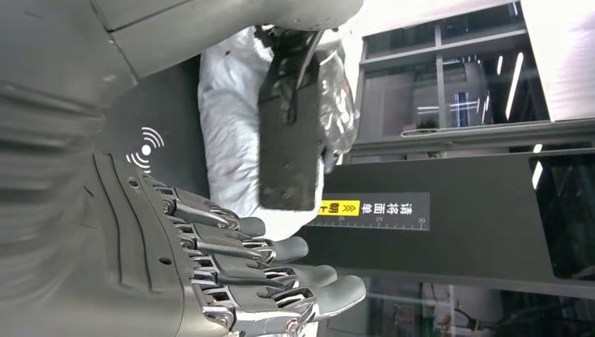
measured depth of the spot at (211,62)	0.393 m.
